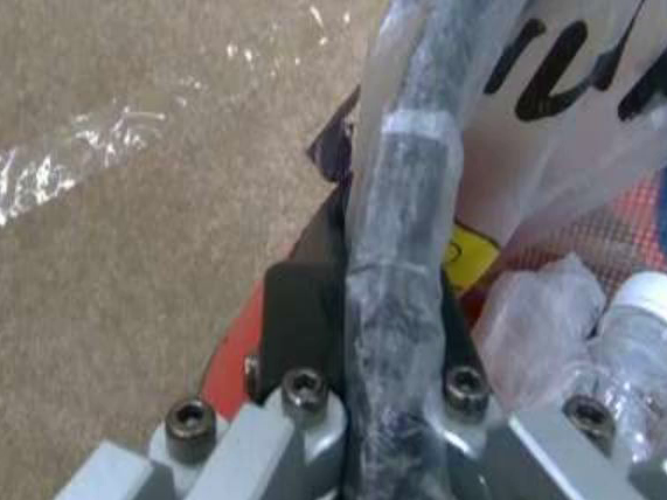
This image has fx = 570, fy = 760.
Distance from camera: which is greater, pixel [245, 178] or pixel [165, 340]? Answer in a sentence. Comparing pixel [165, 340] and pixel [245, 178], the more distant object is pixel [245, 178].
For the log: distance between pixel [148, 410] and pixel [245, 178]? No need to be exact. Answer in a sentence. Going straight from pixel [148, 410] to pixel [245, 178] covers 180 mm.
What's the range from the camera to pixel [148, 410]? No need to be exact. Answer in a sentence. Pixel [148, 410] sits 414 mm from the camera.
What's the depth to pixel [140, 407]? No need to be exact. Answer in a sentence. Pixel [140, 407] appears at a camera distance of 413 mm.
